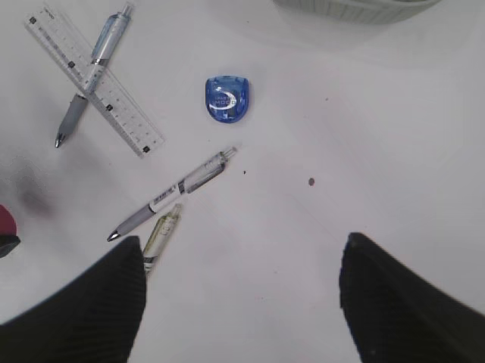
How far must the arm move sideways so the gripper is aligned with the blue translucent pencil sharpener? Report lengths in mm. No need to be exact. Use a full sentence.
In the left-right direction, the blue translucent pencil sharpener is displaced from the claw by 8 millimetres left.
Please check if the fingers are aligned to the grey pen at [214, 165] within 30 millimetres.
no
Please tell me how far I should go up or down in the gripper's frame to center on the blue translucent pencil sharpener. Report lengths in mm. No need to be exact. Use a full sentence.
Viewed through the wrist-mounted camera, the blue translucent pencil sharpener is displaced vertically from the gripper's boresight by 2 millimetres up.
find the forward offset of the blue translucent pencil sharpener from the fingertips along the approach axis
Report lengths in mm. No need to be exact. Use a full sentence.
To be level with the blue translucent pencil sharpener, the gripper must still advance 214 millimetres.
